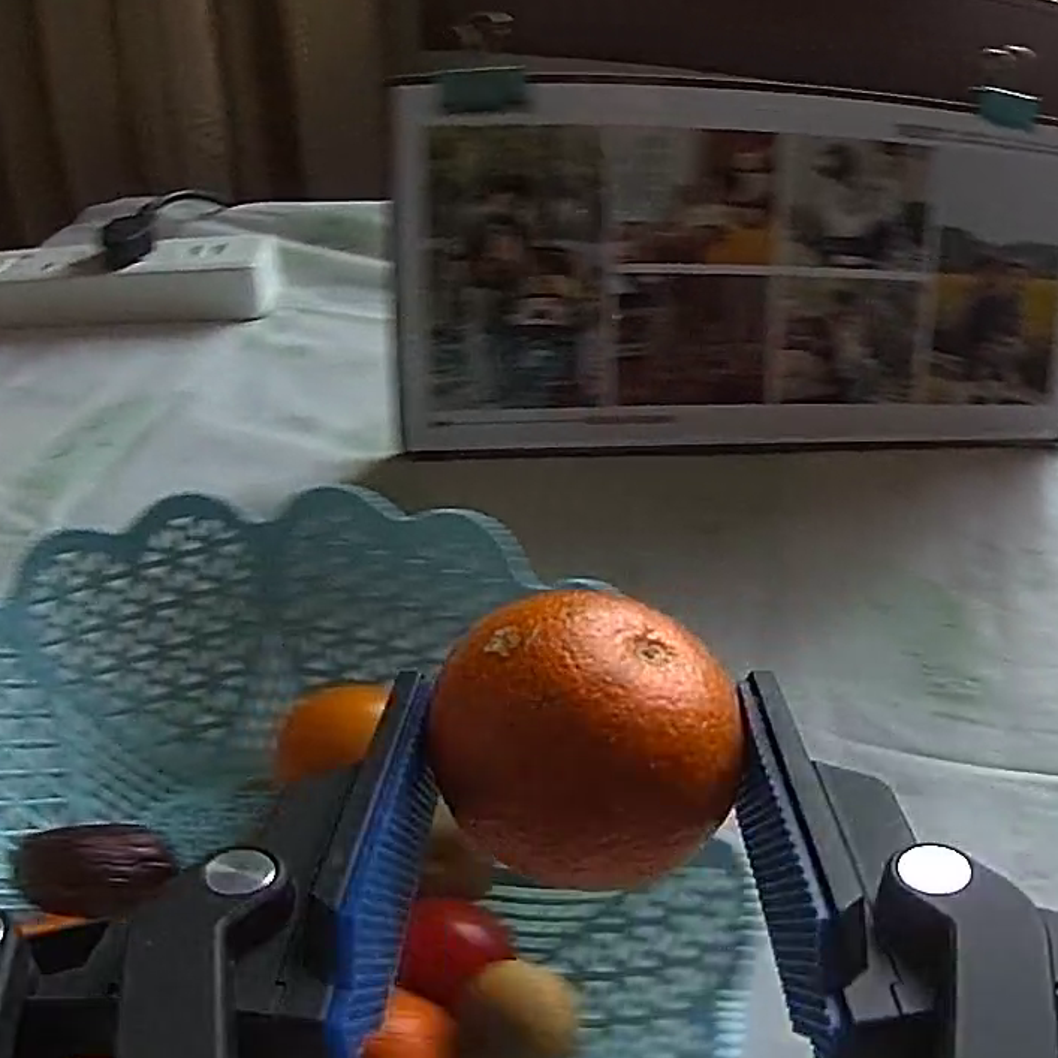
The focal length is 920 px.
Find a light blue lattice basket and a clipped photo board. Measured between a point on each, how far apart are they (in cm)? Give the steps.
Light blue lattice basket: pixel (109, 641), depth ≈ 23.1 cm
Clipped photo board: pixel (742, 280), depth ≈ 34.4 cm
Difference across the image ≈ 22.8 cm
Depth difference = 34.4 − 23.1 = 11.3 cm
Straight-line distance = √(difference across the image² + depth difference²) = √(22.8² + 11.3²) = 25.4 cm
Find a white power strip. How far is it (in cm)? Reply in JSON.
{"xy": [115, 280], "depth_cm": 42.7}
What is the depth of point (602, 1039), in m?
0.16
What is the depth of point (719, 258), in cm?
34.0
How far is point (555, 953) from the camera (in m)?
0.18
